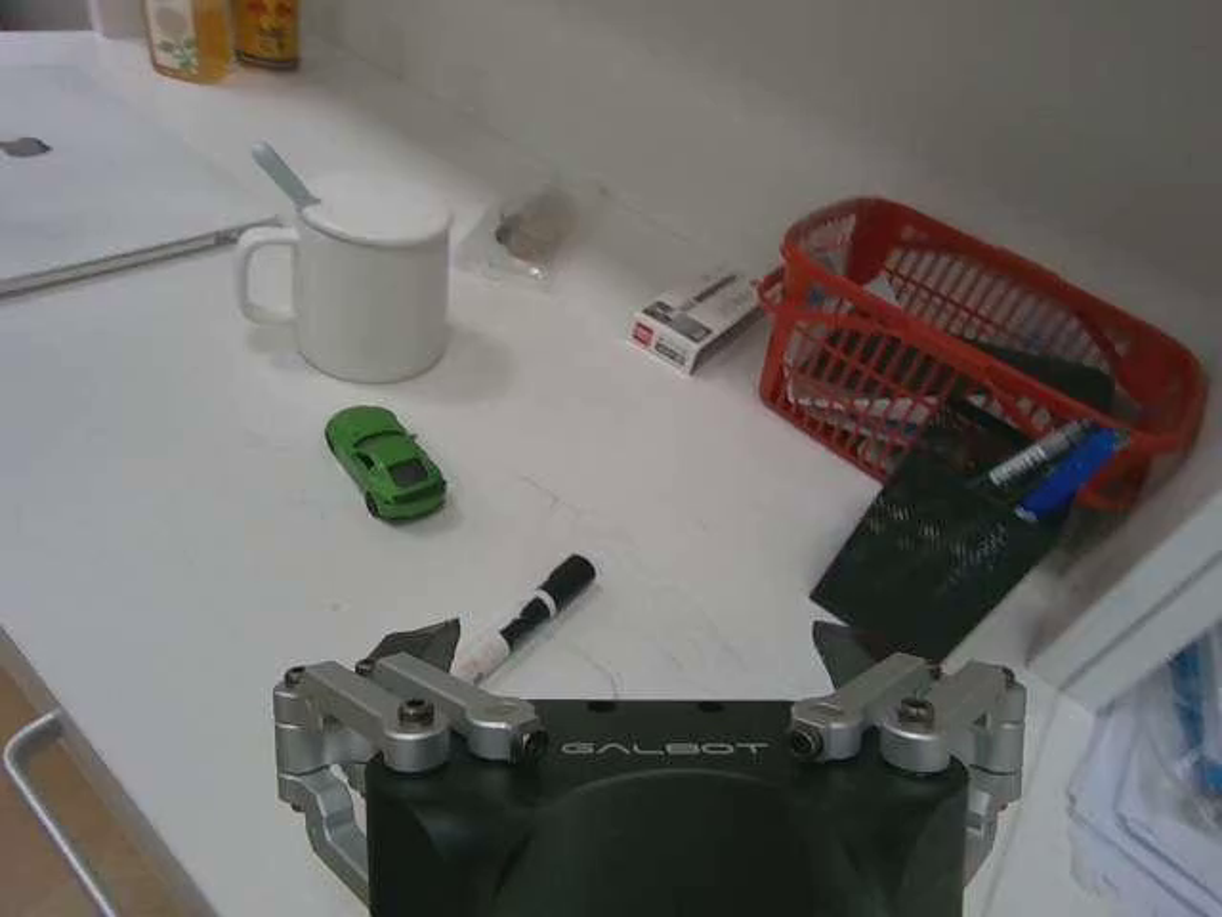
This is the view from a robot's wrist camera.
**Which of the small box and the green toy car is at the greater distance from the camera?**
small box

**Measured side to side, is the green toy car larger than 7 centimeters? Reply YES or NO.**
NO

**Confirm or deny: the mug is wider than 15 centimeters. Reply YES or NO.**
NO

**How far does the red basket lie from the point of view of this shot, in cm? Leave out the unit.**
55.5

